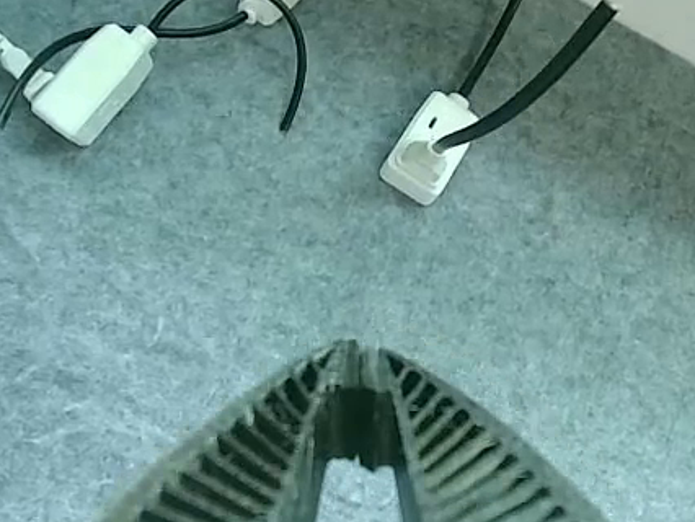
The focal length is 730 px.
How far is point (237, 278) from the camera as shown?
339 mm

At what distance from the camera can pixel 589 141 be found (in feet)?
1.284

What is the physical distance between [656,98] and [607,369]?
162mm

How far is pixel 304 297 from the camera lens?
13.48 inches

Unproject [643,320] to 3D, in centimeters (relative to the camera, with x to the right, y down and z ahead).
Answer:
(15.2, 3.1, 36.8)

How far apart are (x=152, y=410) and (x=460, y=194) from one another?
0.175 meters

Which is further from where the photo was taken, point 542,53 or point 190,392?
point 542,53

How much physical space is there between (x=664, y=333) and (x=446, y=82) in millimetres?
174

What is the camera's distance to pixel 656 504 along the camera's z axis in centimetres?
34.3

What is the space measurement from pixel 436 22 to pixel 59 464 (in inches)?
10.97

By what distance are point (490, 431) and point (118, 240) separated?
0.856 ft

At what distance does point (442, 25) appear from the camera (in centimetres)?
39.5

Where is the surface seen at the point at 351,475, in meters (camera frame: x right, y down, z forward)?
(0.002, 0.093, 0.326)

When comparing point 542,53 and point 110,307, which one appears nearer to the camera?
point 110,307

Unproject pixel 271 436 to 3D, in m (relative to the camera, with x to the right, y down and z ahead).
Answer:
(-0.011, 0.025, 0.108)

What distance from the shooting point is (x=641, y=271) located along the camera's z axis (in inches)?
14.77

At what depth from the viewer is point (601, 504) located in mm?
340

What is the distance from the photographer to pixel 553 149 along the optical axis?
38.6 cm

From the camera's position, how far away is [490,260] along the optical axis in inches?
14.29

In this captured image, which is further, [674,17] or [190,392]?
[674,17]

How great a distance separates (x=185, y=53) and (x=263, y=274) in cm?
11.8
